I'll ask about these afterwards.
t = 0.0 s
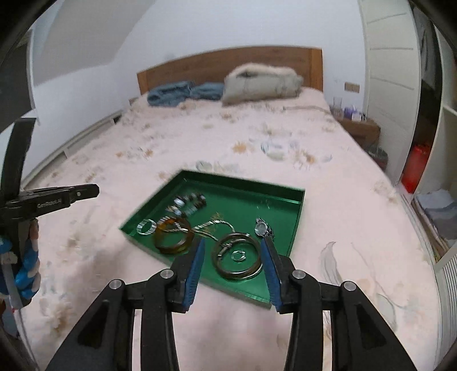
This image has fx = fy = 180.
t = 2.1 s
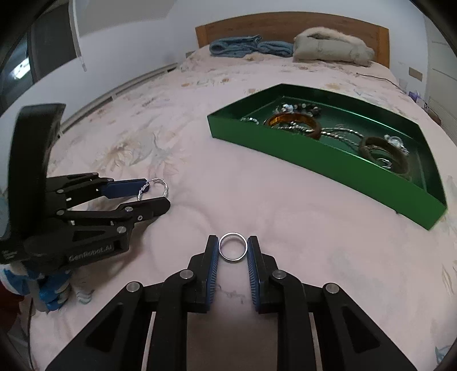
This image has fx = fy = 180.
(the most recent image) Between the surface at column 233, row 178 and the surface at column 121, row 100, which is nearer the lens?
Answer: Closer: the surface at column 233, row 178
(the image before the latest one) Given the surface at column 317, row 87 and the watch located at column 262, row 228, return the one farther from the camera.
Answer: It would be the surface at column 317, row 87.
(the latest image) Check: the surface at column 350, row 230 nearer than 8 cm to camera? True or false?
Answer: False
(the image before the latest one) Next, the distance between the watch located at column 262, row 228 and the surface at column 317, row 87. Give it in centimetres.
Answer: About 152.3 cm.
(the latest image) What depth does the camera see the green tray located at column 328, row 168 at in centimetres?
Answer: Maybe 14.6 cm.
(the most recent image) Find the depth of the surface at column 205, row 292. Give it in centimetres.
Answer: Somewhere near 6.7 cm.
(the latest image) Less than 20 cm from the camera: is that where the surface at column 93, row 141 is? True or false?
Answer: False
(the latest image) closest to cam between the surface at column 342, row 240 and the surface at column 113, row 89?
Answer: Closer: the surface at column 342, row 240
